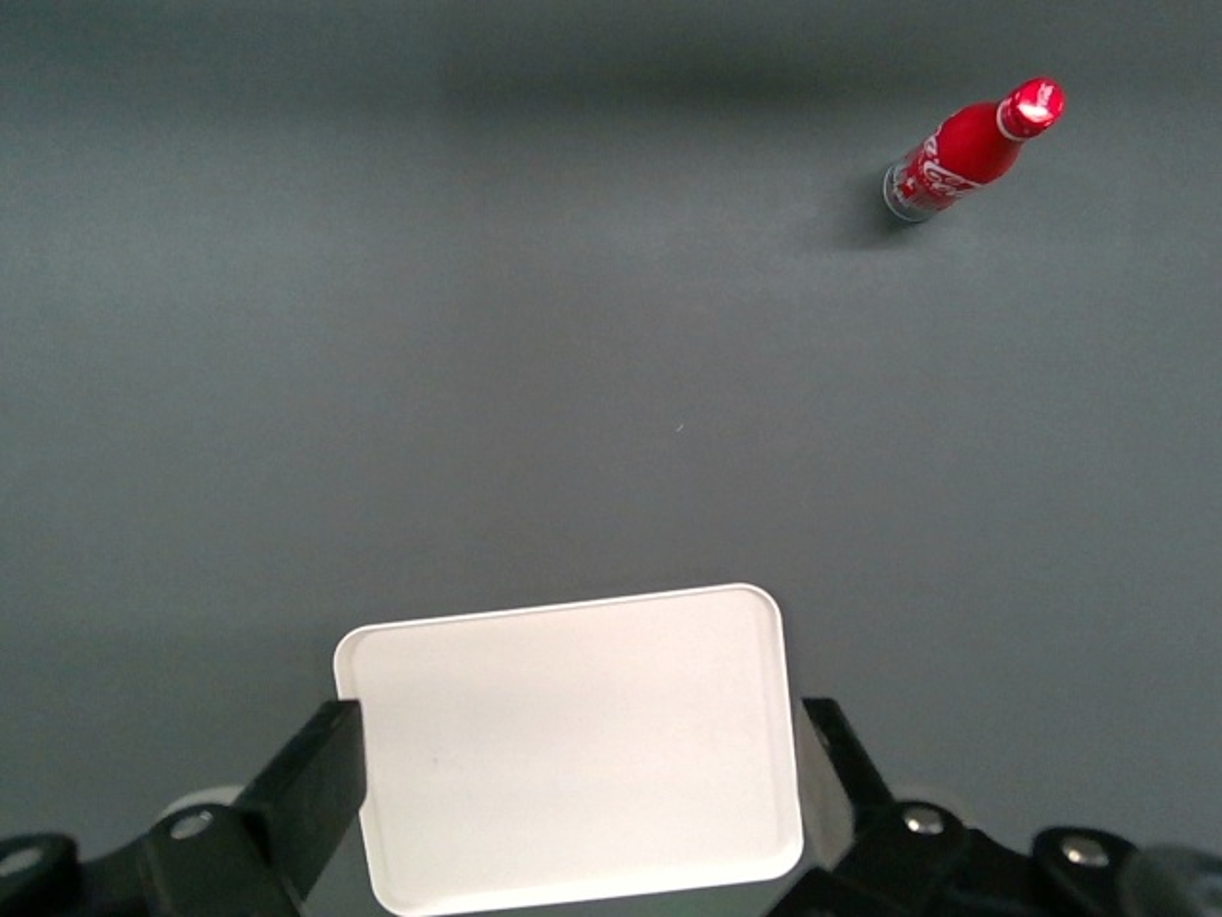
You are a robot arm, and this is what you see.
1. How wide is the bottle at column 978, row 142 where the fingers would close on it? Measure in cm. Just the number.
4.9
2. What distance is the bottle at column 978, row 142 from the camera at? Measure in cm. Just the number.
45.6
